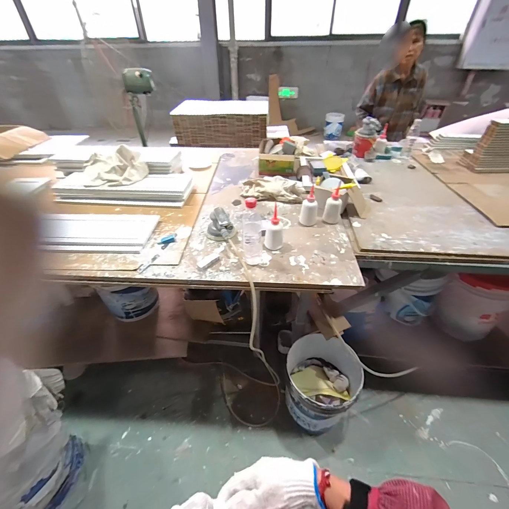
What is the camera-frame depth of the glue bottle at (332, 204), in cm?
98.5
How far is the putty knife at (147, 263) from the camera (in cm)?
84.1
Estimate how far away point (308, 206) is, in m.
0.943
